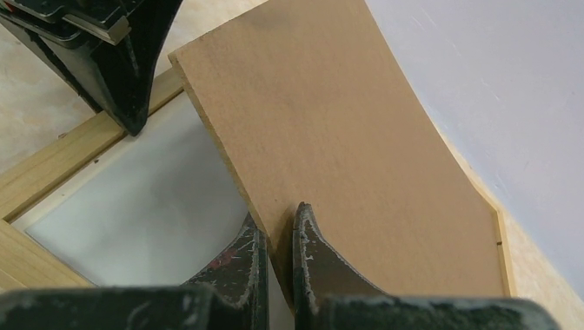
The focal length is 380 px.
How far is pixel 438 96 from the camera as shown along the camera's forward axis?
1.917 feet

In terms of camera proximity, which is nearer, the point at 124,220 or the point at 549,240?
the point at 124,220

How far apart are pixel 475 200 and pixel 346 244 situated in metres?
0.37

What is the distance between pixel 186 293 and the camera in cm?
3.4

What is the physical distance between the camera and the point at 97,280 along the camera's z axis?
170mm

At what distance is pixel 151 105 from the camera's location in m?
0.23

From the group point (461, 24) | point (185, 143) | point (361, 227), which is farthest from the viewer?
point (461, 24)

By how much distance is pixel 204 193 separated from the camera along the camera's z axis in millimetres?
232

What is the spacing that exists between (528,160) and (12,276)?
2.075 ft

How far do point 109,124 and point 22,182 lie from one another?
0.06 metres

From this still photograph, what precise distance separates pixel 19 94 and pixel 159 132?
7.4 centimetres

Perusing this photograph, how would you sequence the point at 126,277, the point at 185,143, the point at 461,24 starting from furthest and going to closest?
the point at 461,24, the point at 185,143, the point at 126,277

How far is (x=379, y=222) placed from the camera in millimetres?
227

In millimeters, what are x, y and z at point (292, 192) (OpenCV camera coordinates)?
(0, 11, 153)

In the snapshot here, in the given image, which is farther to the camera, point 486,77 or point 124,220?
point 486,77

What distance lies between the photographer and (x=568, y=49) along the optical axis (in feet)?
1.60

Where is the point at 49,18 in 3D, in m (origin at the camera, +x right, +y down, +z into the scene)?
(-0.082, -0.049, 0.126)

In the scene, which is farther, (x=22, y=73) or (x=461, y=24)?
(x=461, y=24)

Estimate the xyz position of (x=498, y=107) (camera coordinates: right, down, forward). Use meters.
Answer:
(0.308, -0.086, 0.554)

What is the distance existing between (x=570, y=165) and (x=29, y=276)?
2.134ft

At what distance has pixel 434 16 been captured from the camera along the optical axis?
0.54 metres

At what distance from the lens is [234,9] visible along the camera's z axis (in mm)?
380

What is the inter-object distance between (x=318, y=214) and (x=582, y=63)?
0.52 metres
